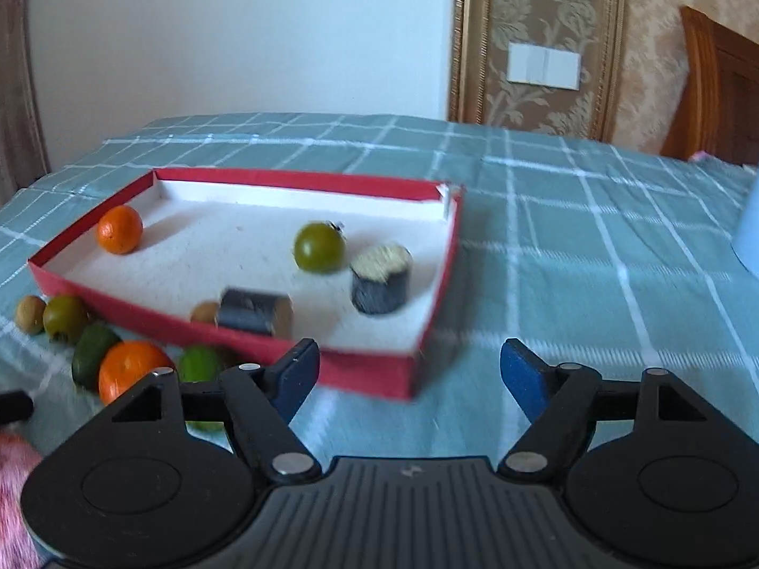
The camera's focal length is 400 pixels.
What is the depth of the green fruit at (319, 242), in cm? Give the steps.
Real size ≈ 3.4 cm
Endpoints: (319, 222), (319, 273)
Apparent size = 273 - 222 = 51 px
Depth = focal length × real size / apparent size = 400 × 3.4 / 51 = 26.7 cm
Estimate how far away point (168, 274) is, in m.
0.259
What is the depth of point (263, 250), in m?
0.289
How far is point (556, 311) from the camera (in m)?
0.244
